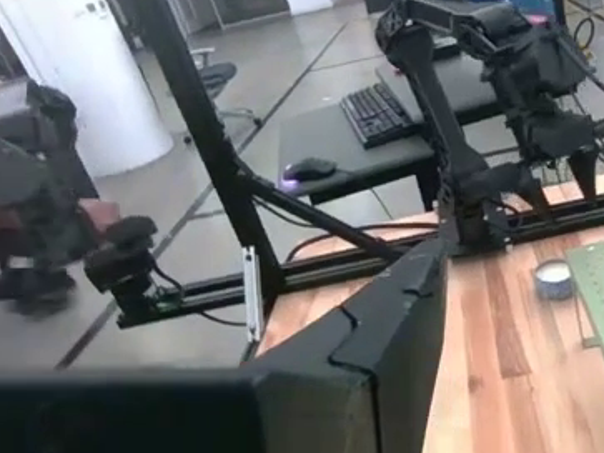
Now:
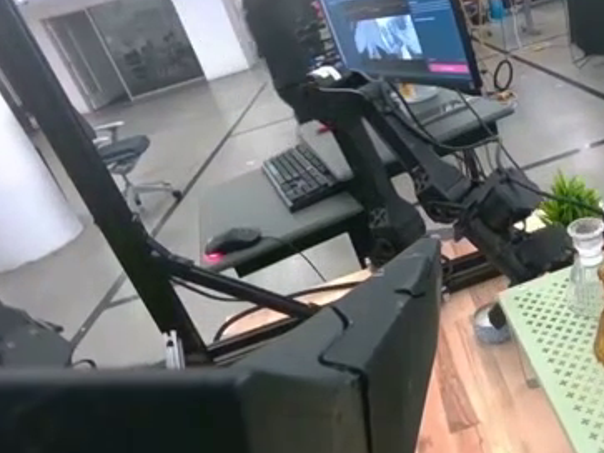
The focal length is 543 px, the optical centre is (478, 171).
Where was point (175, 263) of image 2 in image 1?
[258, 184]
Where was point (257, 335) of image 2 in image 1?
[326, 261]
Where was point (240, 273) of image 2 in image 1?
[314, 202]
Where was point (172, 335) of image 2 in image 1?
[250, 250]
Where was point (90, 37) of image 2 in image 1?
out of view
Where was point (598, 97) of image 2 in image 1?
out of view
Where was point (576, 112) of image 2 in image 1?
out of view
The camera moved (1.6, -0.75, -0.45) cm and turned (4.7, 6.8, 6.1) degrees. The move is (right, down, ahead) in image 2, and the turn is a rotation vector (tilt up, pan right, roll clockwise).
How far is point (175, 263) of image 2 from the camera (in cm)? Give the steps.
In image 1: (258, 184)
Lens distortion: small
Without the rotation = (258, 184) rotated by (-4.7, -6.8, -6.1) degrees = (182, 259)
Parallax in x = 182 - 175 = 7 px, too small to triangulate
Depth ~ 82.2 cm
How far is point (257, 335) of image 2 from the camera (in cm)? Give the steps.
In image 1: (326, 261)
Lens distortion: small
Without the rotation = (326, 261) rotated by (-4.7, -6.8, -6.1) degrees = (264, 332)
Parallax in x = 264 - 257 = 7 px, too small to triangulate
Depth ~ 94.3 cm
